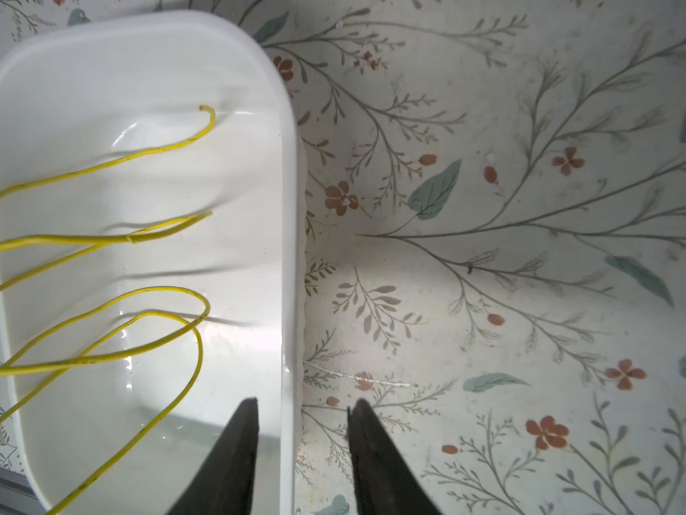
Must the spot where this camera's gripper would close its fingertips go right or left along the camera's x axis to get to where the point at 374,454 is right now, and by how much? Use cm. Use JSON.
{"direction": "right", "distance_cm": 2.1}

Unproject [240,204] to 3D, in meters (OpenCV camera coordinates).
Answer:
(-0.065, -0.032, 0.174)

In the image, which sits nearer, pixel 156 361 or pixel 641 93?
pixel 641 93

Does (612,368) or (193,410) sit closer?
(612,368)

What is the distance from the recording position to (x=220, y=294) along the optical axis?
18.5 cm

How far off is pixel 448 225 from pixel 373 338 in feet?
0.243

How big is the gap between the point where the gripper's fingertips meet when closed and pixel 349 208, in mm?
106

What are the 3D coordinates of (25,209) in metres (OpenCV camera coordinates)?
(-0.173, -0.025, 0.135)

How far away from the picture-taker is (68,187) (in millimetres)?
156

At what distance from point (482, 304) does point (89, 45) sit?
0.221 meters

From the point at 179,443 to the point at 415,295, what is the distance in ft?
0.651

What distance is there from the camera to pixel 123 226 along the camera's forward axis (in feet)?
0.610

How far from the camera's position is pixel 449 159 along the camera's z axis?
0.158 m

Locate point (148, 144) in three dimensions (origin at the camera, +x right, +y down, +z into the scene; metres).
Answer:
(-0.129, -0.070, 0.174)

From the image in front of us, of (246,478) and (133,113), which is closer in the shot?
(246,478)

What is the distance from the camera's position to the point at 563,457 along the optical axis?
6.90 inches

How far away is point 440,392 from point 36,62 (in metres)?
0.257

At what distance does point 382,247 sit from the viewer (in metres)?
0.168

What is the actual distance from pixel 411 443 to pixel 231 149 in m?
0.201

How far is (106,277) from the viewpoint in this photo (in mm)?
183

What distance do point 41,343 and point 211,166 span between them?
14.1 cm

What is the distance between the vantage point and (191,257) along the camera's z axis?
0.600 ft

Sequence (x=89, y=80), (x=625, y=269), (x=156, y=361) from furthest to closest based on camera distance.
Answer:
(x=156, y=361) → (x=625, y=269) → (x=89, y=80)

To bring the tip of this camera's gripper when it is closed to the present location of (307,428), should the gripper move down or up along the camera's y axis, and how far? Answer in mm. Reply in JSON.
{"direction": "down", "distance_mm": 58}

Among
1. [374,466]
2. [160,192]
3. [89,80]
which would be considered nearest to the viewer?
[374,466]

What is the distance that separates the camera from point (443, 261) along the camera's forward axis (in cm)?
16.6

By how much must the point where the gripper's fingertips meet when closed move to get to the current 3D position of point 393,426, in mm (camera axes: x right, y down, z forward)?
(43, 48, 90)
